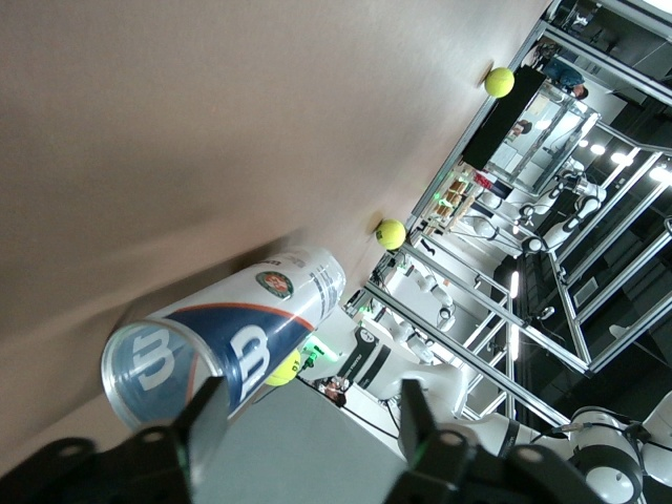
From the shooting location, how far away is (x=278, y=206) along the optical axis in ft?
1.01

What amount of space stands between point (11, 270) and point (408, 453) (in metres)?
0.14

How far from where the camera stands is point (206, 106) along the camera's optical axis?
0.552ft

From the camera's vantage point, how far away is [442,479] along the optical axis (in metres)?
0.09

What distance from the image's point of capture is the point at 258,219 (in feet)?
0.96

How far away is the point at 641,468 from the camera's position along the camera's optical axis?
562 millimetres

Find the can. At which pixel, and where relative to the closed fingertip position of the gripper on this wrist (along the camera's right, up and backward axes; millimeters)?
(227, 340), offset (-47, 19, -43)

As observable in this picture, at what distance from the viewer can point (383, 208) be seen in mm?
823

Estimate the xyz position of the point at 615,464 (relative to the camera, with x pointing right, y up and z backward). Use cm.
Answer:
(38.1, -28.7, -55.7)

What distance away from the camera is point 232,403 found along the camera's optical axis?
0.20m

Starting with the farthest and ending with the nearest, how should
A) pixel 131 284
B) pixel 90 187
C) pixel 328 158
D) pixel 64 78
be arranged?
pixel 328 158
pixel 131 284
pixel 90 187
pixel 64 78

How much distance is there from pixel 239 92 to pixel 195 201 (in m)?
0.06

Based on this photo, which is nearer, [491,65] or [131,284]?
[131,284]

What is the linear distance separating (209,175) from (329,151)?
0.15 m

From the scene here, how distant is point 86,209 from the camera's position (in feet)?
0.48

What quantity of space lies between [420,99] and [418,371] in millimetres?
631

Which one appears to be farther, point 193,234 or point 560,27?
point 560,27

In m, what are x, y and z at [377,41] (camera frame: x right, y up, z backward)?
(0.027, 0.150, -0.283)
